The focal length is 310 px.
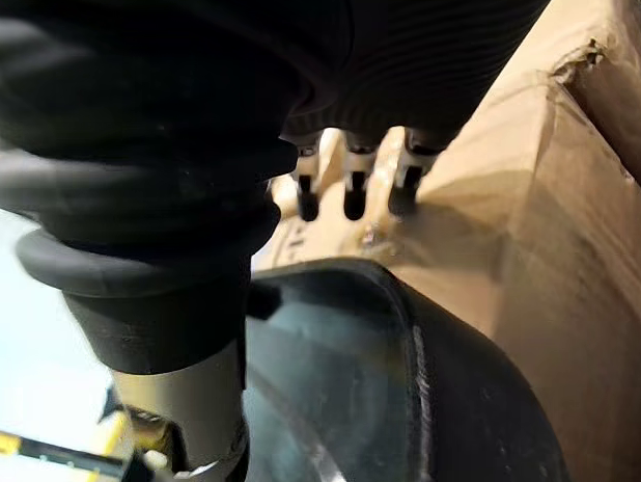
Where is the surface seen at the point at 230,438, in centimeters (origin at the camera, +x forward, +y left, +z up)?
(8.9, 2.6, -5.8)

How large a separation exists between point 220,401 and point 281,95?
0.074 metres

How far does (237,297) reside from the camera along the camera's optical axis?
73 mm

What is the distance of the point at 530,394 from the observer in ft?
0.260

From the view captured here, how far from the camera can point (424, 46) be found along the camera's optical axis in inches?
2.48

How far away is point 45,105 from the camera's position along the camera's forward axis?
40 mm

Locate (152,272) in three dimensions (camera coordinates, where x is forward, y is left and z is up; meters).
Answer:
(0.053, 0.029, -0.005)

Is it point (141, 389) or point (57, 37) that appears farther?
point (141, 389)

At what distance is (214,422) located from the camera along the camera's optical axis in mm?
82

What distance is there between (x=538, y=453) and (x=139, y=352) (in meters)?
0.090

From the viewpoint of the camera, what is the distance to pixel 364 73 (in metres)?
0.070

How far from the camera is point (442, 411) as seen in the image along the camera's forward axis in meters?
0.060

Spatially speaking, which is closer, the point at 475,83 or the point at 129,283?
the point at 129,283

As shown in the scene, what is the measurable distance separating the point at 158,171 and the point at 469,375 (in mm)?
74

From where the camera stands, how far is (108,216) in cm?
4.8

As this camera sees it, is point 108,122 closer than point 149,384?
Yes

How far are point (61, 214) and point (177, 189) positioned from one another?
18 millimetres

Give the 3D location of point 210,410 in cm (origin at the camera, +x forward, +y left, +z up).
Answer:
(7.9, 2.8, -4.4)

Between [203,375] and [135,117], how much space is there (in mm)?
58

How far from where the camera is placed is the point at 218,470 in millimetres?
91

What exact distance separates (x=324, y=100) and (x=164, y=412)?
0.269ft
